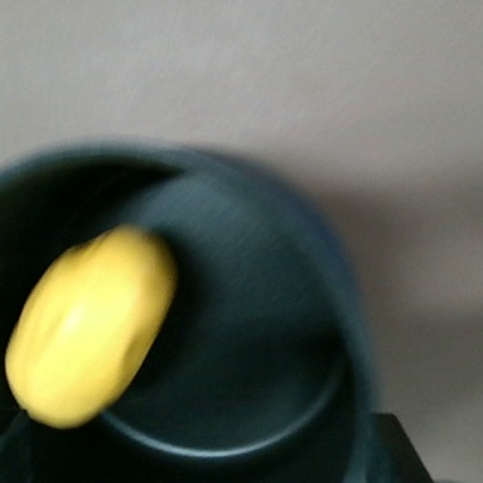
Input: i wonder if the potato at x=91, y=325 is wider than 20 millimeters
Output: Yes
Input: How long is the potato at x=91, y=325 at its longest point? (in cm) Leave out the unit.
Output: 8.1
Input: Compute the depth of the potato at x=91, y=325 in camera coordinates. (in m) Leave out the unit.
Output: 0.205
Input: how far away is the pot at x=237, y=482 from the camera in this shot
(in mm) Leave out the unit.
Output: 234
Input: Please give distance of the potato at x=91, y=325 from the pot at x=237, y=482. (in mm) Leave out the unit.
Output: 92
